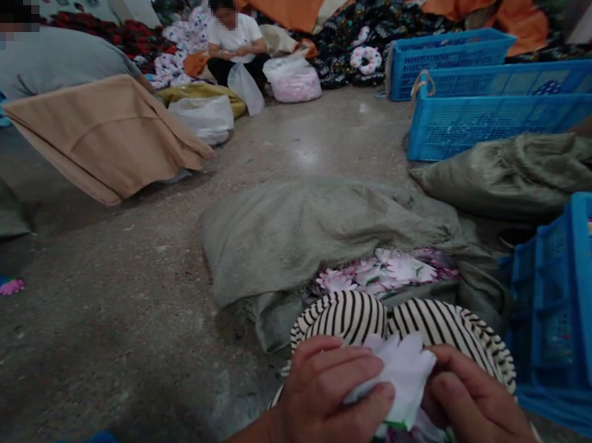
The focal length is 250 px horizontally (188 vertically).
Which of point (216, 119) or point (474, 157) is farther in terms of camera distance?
point (216, 119)

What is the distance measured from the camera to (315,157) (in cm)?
143.0

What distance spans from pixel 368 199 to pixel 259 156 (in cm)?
94.6

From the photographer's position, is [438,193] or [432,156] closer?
[438,193]

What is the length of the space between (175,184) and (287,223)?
0.968 m

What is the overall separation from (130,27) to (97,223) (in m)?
3.607

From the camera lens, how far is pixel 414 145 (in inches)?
47.14

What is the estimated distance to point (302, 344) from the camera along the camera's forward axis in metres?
0.219

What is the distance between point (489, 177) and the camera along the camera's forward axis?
0.768 meters

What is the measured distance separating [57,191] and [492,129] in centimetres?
245.8

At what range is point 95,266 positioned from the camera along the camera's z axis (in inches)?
42.70

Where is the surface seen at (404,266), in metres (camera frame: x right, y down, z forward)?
(0.301, 0.161, 0.706)

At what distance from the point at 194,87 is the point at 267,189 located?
57.54 inches

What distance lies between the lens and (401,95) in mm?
1730

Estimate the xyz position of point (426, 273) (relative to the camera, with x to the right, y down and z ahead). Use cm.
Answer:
(35.2, 18.2, 69.1)

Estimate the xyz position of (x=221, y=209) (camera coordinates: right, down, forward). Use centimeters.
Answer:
(-28.2, -6.7, 96.2)

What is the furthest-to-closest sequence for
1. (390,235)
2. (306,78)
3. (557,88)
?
(306,78) > (557,88) > (390,235)

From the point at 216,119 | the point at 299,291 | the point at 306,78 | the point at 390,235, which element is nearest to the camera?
the point at 299,291

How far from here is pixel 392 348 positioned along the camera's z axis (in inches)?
8.42

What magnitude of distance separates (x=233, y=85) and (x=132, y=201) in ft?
4.276

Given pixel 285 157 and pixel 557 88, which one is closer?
pixel 557 88

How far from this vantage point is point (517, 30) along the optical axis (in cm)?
172.1

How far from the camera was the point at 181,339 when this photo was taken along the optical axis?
824 millimetres
